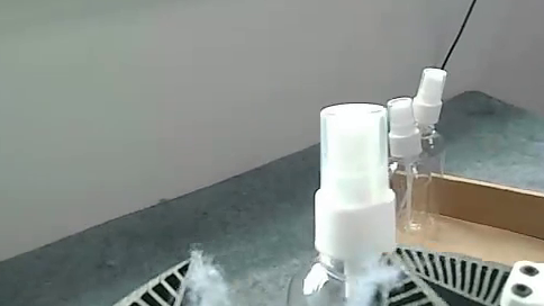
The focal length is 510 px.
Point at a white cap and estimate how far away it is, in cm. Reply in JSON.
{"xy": [428, 99], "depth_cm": 40.6}
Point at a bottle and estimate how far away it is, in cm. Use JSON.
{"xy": [354, 197], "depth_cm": 14.2}
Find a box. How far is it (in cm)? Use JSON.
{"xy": [489, 222], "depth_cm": 46.0}
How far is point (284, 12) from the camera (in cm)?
55.3
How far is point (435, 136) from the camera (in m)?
0.430
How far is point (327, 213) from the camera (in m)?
0.147
